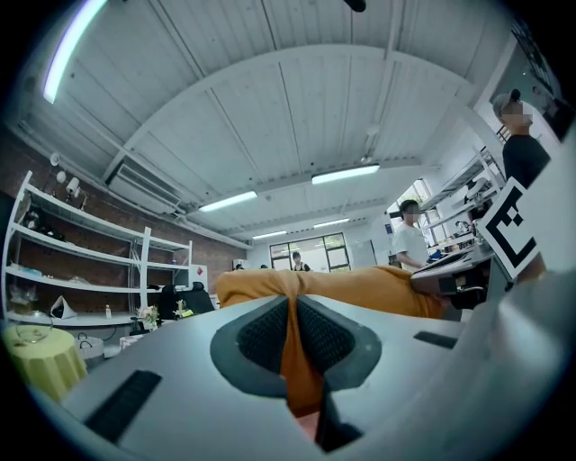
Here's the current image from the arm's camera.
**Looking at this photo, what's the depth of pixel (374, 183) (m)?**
Pixel (374, 183) sits about 3.032 m away.

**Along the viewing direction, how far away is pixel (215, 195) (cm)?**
Pixel (215, 195) sits about 264.3 cm away.

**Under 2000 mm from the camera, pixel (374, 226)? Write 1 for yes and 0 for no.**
0

